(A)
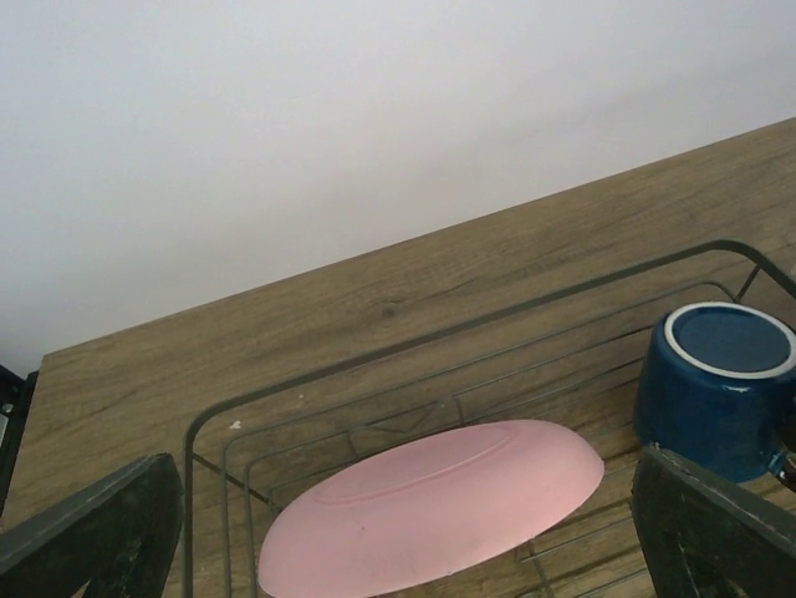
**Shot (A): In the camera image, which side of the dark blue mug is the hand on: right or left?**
left

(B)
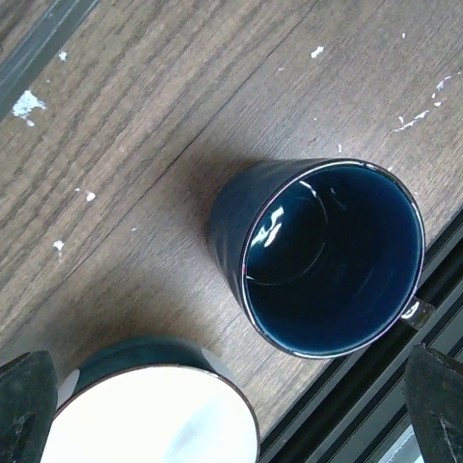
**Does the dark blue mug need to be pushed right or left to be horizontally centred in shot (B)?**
left

